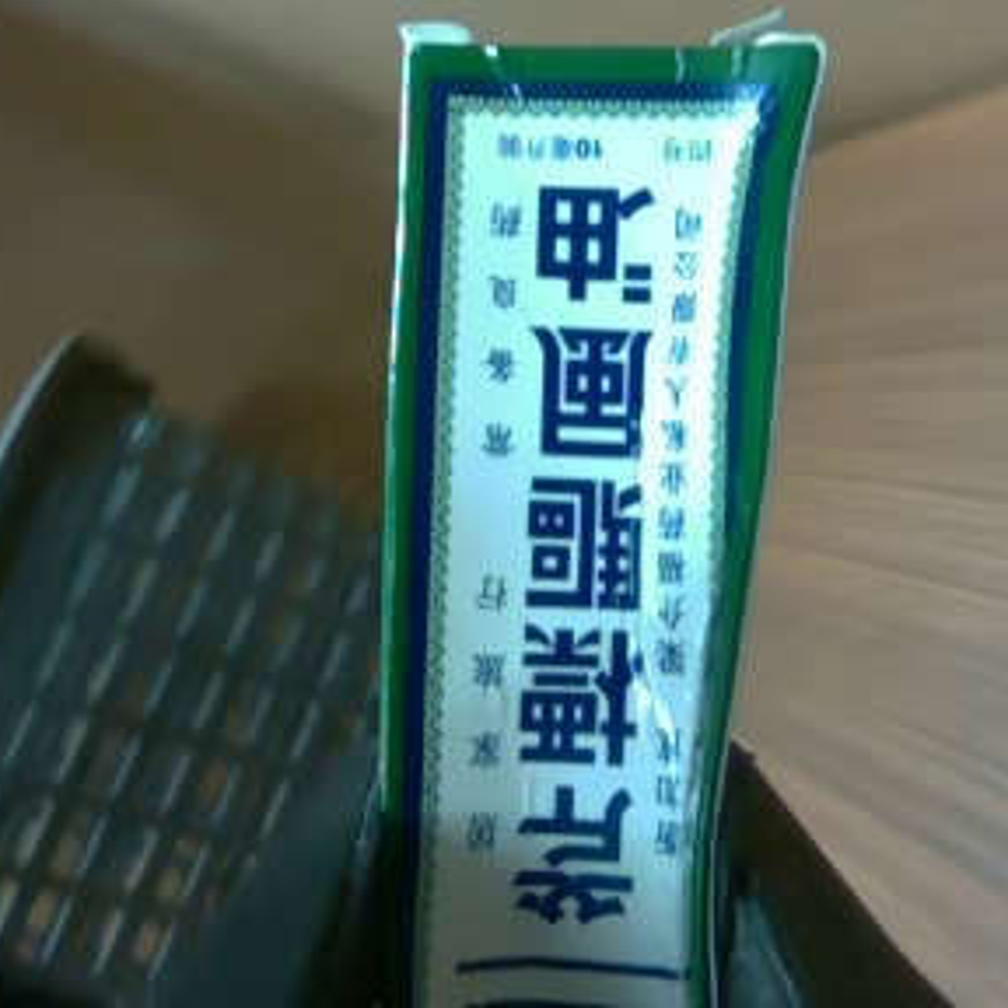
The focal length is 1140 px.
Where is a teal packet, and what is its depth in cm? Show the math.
Pixel: (600, 162)
Endpoints: (386, 507), (756, 521)
Span in the image = sqrt((756 - 386)**2 + (521 - 507)**2) = 370 px
Actual span ~ 2.6 cm
Distance = focal length * actual span / span in the image = 1140 * 2.6 / 370 = 8.0 cm
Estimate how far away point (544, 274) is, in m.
0.078
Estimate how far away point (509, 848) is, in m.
0.077
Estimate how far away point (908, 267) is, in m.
0.415
